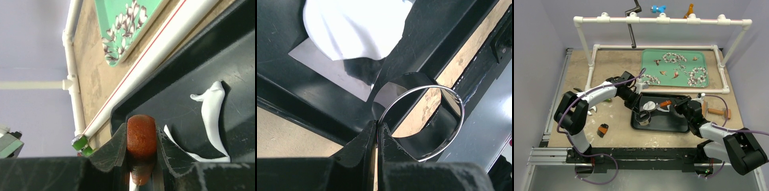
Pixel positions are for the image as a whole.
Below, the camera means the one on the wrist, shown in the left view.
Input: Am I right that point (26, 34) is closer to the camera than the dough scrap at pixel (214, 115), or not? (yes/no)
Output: no
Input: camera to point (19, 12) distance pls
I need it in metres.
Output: 0.627 metres
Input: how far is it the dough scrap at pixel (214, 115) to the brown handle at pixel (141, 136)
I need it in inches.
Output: 3.9 inches
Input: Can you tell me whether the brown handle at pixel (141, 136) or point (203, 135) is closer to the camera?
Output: the brown handle at pixel (141, 136)
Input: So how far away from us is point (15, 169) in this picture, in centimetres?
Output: 3.7 centimetres
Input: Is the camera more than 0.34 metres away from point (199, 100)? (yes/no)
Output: no
